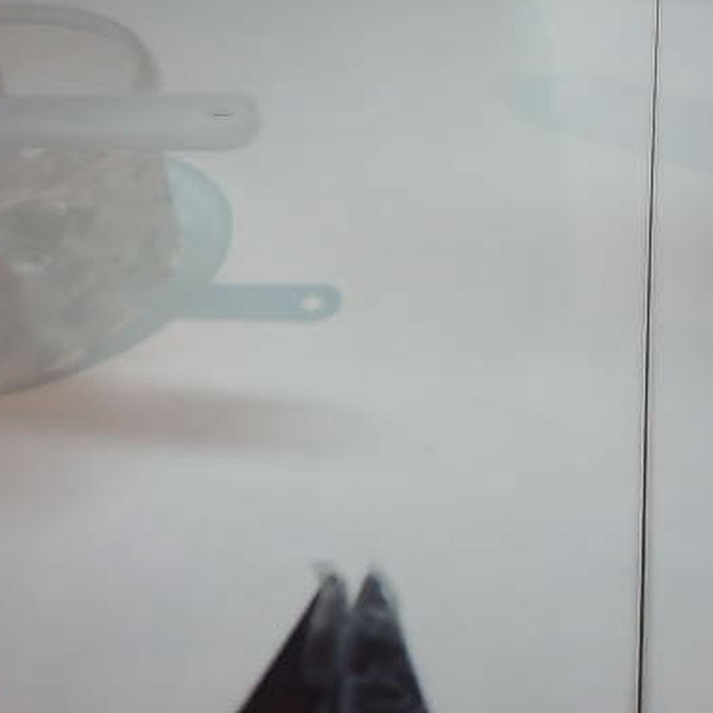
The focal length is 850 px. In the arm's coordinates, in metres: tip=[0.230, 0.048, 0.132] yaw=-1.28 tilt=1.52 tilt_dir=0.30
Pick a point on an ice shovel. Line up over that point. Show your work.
Ice shovel: pixel (51, 122)
Where the gripper would land: below the picture
Offset right in the picture ≈ -0.116 m
Offset up in the picture ≈ 0.186 m
Picture right, in the arm's axes = (cos(yaw), sin(yaw)) = (cos(-1.28), sin(-1.28)) = (0.287, -0.958)
Picture up, in the arm's axes = (-sin(yaw), cos(yaw)) = (0.958, 0.287)
Move = offset right × picture right + offset up × picture up = -0.116 × (0.287, -0.958) + 0.186 × (0.958, 0.287) = (0.145, 0.165) m
New position = tip + move = (0.230, 0.048) + (0.145, 0.165) = (0.375, 0.213) m
Distance to move = √(0.145² + 0.165²) = 0.220 m
Already lined up (within 0.02 m)? 0.220 ≥ 0.02, so no
